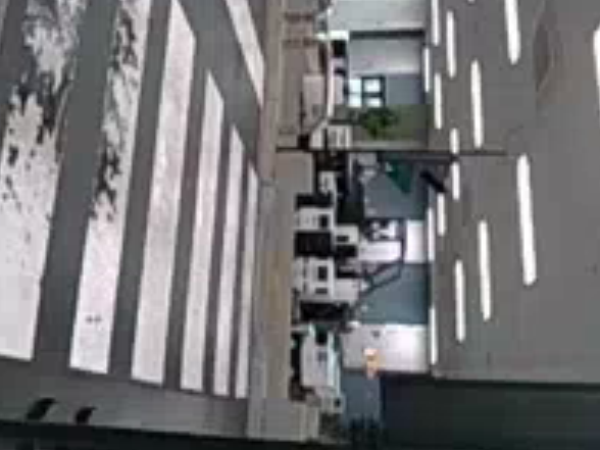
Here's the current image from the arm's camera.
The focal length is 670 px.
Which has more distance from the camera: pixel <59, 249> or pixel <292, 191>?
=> pixel <292, 191>
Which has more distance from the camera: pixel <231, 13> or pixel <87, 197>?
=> pixel <231, 13>
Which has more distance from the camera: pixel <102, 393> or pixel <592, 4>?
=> pixel <592, 4>
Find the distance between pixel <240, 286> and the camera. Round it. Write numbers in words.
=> twenty feet
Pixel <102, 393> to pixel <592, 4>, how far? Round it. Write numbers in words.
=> fifteen feet
